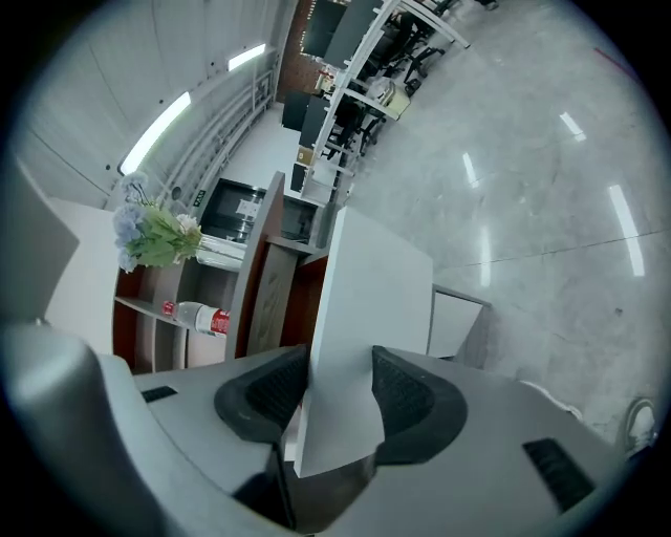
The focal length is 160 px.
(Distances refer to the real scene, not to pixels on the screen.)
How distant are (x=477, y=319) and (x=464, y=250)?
317 mm

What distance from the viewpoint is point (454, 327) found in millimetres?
356

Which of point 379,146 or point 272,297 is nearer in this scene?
point 272,297

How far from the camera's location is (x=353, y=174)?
2.486 m

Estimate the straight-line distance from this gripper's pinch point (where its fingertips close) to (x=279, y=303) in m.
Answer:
0.136

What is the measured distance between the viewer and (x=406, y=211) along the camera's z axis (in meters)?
1.028

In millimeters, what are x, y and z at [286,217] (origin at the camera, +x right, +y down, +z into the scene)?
(-1121, -1096, 3269)

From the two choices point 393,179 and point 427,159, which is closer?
point 427,159

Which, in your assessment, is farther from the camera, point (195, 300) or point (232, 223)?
point (232, 223)

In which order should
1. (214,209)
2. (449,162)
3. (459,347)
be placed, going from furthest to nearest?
(214,209) > (449,162) > (459,347)

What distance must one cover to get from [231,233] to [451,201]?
3553mm

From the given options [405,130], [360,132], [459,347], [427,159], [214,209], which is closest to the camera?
[459,347]

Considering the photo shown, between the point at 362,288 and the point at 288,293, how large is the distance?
0.153 m

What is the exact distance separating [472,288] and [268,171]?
160.89 inches

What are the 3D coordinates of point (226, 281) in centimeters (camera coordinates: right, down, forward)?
(-40.9, 5.0, 51.2)

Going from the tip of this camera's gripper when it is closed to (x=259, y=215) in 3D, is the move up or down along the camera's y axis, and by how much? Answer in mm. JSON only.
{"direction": "up", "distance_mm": 113}

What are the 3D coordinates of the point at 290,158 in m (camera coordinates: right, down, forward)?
(-1.149, -2.651, 3.321)

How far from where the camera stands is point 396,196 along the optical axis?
3.876ft

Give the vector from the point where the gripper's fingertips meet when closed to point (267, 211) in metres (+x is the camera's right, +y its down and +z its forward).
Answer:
(-0.074, -0.119, 0.062)

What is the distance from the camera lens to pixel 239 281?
149 millimetres

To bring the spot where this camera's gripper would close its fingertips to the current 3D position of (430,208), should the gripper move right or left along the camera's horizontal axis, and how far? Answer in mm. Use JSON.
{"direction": "right", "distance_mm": 545}

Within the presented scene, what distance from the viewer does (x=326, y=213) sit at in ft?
10.848

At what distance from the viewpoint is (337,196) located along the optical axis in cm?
327.4

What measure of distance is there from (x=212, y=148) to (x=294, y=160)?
185.6cm

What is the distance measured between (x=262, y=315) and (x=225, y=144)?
4302 millimetres

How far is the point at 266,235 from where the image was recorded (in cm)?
19.6

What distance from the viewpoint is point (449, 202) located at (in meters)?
0.689
